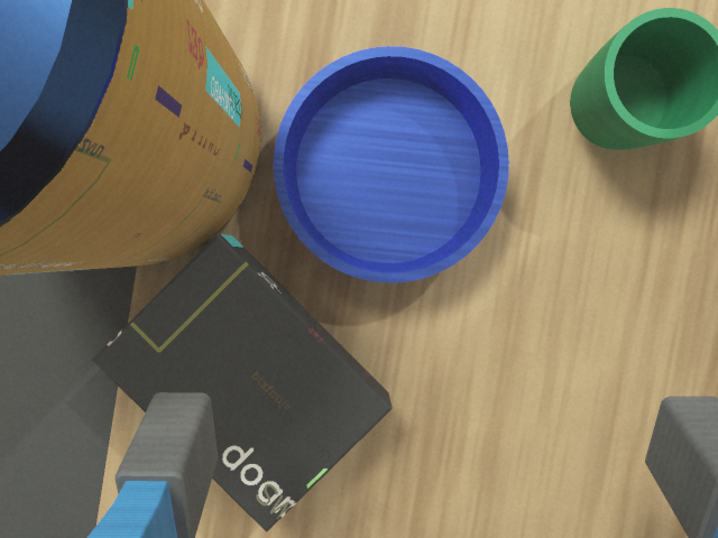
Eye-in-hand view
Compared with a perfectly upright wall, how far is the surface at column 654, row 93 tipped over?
Approx. 90 deg
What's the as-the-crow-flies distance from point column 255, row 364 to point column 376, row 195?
Approx. 6 cm
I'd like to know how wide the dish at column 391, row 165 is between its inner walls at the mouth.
Approx. 6 cm
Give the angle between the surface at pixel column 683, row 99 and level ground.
Approx. 86 deg
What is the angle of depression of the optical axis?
Approx. 88 deg
